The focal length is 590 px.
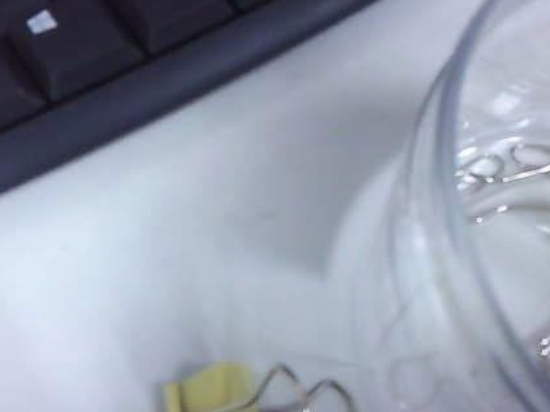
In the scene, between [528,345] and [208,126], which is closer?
[528,345]

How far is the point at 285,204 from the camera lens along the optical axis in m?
0.137

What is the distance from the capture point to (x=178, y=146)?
0.471 ft

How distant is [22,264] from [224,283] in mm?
44

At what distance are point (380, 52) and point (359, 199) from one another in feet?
0.143

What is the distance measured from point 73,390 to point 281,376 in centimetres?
4.2

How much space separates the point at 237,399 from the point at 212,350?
0.012 m

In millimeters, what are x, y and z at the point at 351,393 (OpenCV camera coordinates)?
(16, 38, 118)

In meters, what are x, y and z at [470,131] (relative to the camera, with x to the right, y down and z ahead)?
(0.047, -0.018, 0.141)

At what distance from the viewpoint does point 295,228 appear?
134mm

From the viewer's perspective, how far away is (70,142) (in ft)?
0.428

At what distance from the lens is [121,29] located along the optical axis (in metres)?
0.133

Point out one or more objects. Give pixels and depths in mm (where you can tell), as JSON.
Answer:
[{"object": "round transparent plastic box", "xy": [444, 174]}, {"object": "white tray", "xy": [65, 343], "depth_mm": 123}]

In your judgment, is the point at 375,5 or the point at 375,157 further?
the point at 375,5

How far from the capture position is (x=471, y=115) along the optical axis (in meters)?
0.143

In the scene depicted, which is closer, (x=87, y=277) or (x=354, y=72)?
(x=87, y=277)

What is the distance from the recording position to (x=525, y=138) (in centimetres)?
14.2

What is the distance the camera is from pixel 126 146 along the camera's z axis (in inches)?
5.65
